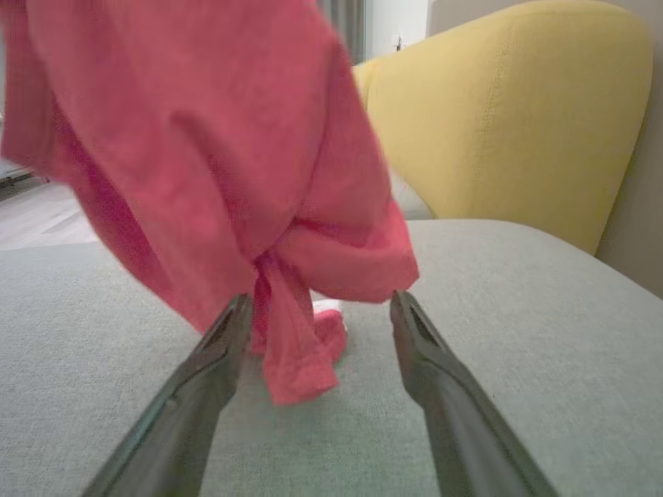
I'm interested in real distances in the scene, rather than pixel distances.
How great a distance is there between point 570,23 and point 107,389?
2.467 feet

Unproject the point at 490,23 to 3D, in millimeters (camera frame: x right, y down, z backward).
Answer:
(272, -386, -613)

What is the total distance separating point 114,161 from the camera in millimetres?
116

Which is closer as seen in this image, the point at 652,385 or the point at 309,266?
the point at 309,266

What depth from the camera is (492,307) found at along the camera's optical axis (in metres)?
0.301

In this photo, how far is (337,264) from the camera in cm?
15.9

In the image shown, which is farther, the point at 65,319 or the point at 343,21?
the point at 343,21

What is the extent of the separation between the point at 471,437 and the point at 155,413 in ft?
0.199

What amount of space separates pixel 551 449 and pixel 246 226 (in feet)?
0.678

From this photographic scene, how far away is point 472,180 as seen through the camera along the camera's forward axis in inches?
25.27

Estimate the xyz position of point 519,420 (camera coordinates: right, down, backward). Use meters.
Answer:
(0.114, 0.105, -0.201)

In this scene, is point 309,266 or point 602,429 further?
point 602,429

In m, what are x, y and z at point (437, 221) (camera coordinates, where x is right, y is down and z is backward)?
(0.157, -0.039, -0.519)

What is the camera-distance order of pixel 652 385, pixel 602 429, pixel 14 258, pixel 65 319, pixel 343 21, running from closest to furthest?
pixel 602 429, pixel 652 385, pixel 65 319, pixel 14 258, pixel 343 21

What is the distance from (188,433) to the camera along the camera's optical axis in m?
0.062

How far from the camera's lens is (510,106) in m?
0.575

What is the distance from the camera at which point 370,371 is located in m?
0.232

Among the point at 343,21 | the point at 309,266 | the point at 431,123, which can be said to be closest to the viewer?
the point at 309,266

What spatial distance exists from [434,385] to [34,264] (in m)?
0.503

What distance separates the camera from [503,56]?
1.856 ft

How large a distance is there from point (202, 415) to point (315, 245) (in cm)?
9.7

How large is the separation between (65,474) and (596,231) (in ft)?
2.788

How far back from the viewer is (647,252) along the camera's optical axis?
60.8 cm
